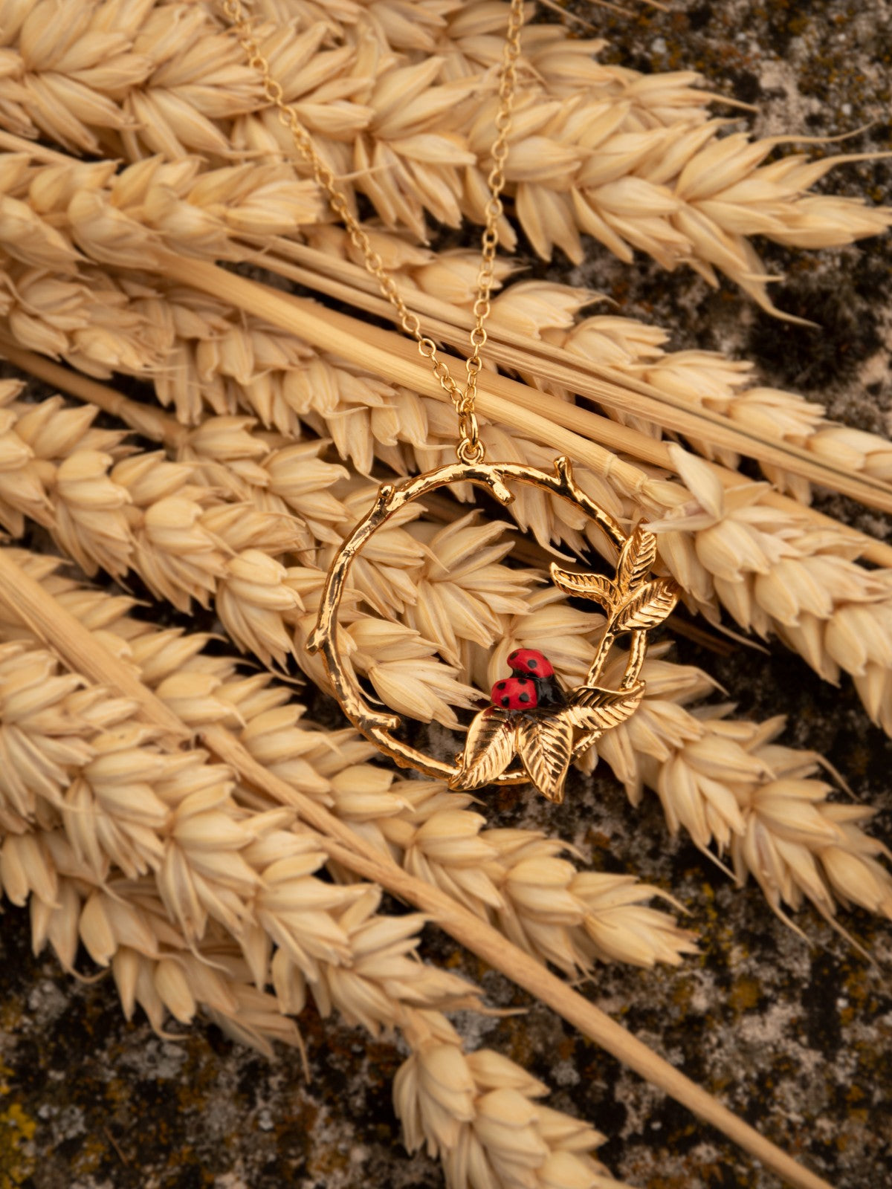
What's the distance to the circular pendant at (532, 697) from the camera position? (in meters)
0.167 m
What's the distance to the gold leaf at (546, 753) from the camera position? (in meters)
0.171 m
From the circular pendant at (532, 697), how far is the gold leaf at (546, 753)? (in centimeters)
0.8 cm
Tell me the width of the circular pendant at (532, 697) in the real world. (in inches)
1.5 in
